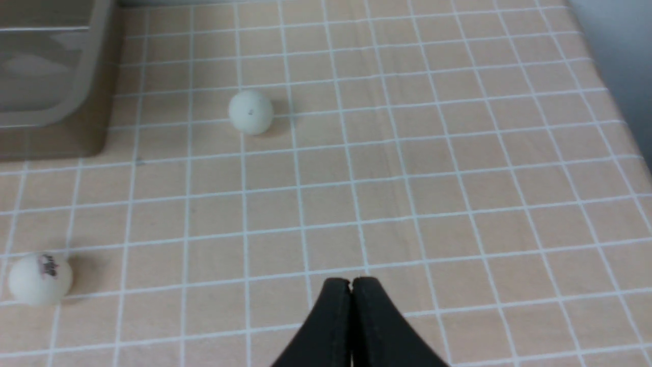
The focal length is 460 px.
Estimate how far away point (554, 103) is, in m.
0.447
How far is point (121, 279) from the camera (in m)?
0.362
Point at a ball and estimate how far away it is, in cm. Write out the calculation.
Position in the image: (42, 271)
Edges: (40, 253), (40, 305)
Size in pixels = 305 − 253 = 52 px
Actual size ≈ 3.7 cm
Depth = focal length × actual size ÷ size in pixels = 460 × 3.7 ÷ 52 = 32.7 cm
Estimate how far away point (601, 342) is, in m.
0.339
